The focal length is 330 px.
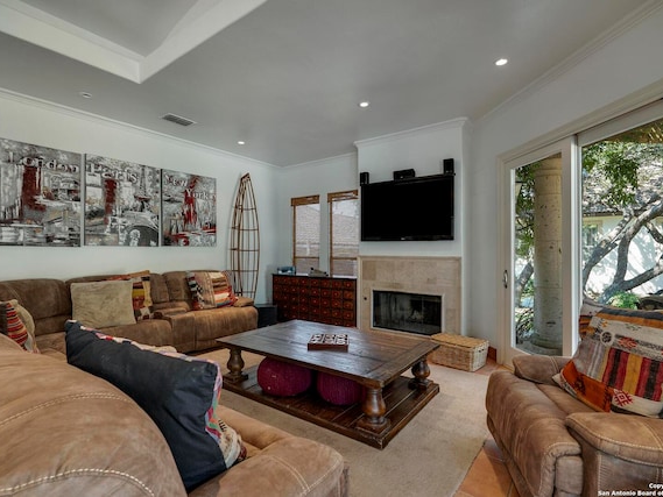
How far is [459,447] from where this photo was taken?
2.08 meters

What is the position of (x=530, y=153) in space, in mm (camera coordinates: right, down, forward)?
(1897, -912, 3194)

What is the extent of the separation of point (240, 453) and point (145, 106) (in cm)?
362

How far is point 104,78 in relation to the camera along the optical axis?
2.86 m

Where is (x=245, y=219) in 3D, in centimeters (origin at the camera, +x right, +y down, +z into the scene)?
(-146, -49, 555)

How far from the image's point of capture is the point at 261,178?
19.1 ft

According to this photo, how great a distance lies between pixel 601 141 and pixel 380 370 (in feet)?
7.79

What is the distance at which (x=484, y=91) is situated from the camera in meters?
3.23

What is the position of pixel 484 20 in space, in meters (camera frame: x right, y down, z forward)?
(1.01, -1.51, 2.21)

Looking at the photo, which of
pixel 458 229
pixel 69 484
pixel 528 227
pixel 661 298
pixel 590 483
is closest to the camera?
pixel 69 484

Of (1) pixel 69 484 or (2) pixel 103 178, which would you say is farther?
(2) pixel 103 178

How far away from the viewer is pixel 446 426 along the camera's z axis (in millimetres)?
2320

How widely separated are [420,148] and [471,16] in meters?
2.11

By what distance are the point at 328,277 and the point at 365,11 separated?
140 inches

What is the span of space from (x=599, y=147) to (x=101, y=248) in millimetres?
4937

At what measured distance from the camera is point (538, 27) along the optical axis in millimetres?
2293

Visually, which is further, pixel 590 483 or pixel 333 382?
pixel 333 382

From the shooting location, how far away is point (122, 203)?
156 inches

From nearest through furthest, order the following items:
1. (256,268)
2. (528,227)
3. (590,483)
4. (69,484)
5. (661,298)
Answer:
(69,484) → (590,483) → (661,298) → (528,227) → (256,268)

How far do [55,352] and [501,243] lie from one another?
420cm

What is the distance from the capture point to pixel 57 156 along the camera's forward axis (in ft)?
11.2

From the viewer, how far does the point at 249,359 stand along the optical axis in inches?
142

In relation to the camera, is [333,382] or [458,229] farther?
[458,229]
